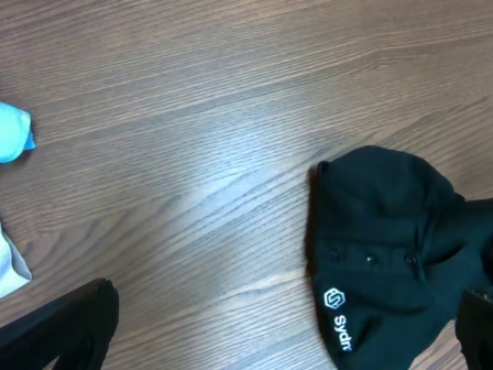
In gripper-forward terms, how far away is the small white logo near (x=333, y=294) from the tips? A rough figure will do. 22 cm
Looking at the gripper, is the small white logo near (x=333, y=294) off to its left or its right? right
